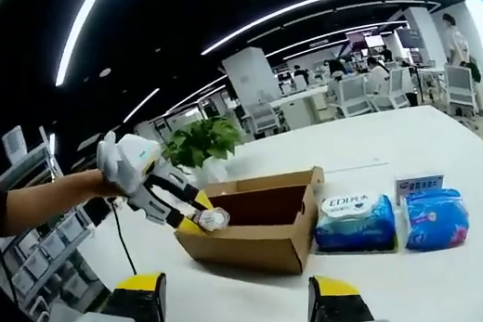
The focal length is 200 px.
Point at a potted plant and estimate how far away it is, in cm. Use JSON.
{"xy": [201, 146], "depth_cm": 77.5}
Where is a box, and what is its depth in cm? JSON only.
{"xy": [272, 209], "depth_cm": 44.7}
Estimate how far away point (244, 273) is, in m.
0.362
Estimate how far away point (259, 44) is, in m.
4.766
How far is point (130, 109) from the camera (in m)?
5.125
